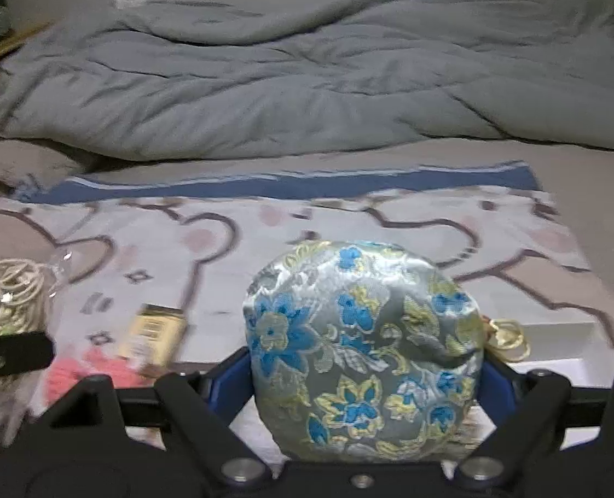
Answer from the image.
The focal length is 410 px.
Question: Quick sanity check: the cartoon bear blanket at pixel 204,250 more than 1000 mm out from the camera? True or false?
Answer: False

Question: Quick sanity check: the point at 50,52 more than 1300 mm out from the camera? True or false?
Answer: False

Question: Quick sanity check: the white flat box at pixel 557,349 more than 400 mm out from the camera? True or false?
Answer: False

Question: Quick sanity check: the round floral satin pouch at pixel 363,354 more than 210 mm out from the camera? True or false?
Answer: False

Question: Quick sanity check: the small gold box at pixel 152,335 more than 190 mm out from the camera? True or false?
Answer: True

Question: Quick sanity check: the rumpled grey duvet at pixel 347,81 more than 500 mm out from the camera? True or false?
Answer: True

